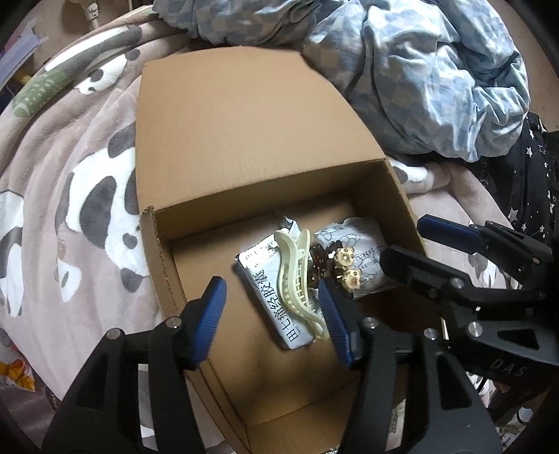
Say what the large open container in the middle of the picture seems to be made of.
Brown cardboard
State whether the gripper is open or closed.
The gripper is open.
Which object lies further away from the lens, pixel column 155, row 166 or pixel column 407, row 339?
pixel column 155, row 166
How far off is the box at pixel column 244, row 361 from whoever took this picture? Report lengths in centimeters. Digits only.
19.1
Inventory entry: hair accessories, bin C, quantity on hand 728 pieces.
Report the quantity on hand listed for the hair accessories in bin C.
The listed quantity on hand is 728 pieces.
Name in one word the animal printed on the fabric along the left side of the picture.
Cow
